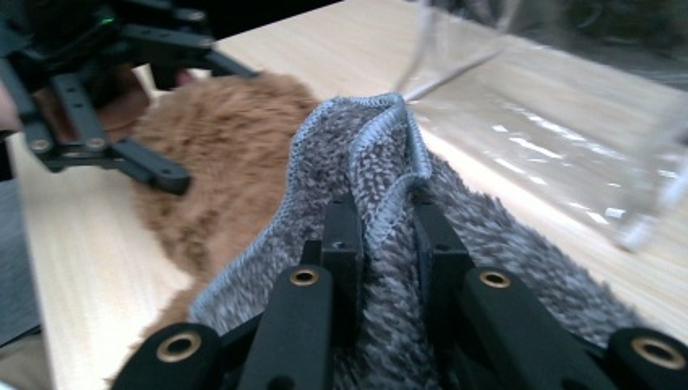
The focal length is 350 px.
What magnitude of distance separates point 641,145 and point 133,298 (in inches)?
17.36

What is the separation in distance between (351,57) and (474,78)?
162 millimetres

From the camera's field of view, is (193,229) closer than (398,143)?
No

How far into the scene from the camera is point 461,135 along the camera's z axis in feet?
1.13

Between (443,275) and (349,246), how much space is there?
21mm

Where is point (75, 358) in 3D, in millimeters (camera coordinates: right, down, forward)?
(-163, 99, 213)

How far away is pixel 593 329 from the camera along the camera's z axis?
77mm

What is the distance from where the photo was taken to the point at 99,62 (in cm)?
19.9

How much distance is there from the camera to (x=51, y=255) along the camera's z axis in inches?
10.56

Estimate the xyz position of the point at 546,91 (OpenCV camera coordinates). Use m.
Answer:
(0.225, -0.115, 0.391)

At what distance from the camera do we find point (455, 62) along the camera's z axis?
44.8 centimetres

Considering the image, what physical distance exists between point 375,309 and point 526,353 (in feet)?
0.11

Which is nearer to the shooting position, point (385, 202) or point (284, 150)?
point (385, 202)

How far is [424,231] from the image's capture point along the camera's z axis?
82 mm

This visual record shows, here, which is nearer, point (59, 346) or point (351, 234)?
point (351, 234)

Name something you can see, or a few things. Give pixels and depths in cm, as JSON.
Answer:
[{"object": "grey garment", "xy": [382, 138], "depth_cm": 11.1}, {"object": "brown bear", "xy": [219, 153], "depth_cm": 18.0}]

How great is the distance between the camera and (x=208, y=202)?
171 millimetres

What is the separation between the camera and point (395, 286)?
80 mm
